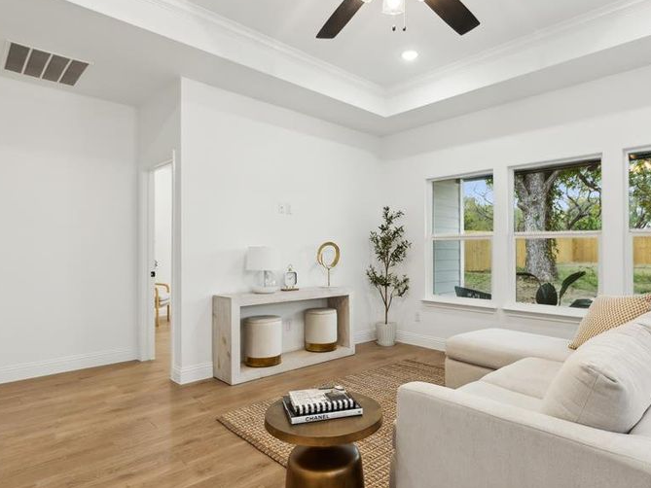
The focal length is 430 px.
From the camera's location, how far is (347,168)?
5.31m

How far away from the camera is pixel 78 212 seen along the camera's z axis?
439 cm

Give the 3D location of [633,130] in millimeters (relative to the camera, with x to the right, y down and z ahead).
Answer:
(2632, -965, 3513)

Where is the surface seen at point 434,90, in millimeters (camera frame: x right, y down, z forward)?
(1142, -1595, 4409)

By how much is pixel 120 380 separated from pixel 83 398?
1.50 feet

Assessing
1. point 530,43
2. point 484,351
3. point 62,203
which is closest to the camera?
point 484,351

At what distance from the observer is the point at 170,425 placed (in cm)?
294

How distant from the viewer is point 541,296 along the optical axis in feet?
13.9

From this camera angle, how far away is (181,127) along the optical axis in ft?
12.7

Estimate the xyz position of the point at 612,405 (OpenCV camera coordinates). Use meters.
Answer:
(0.84, 0.47, 1.20)

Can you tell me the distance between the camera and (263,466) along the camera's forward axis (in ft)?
7.77

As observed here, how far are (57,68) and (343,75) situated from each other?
2560 millimetres

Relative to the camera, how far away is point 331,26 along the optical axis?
2.59 meters

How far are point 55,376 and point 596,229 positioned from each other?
520cm

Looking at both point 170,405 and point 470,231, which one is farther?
point 470,231

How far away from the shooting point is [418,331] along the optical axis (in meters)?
5.20

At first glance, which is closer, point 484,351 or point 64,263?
point 484,351

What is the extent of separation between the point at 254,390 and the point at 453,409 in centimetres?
250

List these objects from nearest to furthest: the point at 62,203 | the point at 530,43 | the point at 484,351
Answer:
1. the point at 484,351
2. the point at 530,43
3. the point at 62,203

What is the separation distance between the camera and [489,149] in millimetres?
4530

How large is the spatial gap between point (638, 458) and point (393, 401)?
234 centimetres

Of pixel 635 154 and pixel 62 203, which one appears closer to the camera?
pixel 635 154

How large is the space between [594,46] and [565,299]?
7.44ft
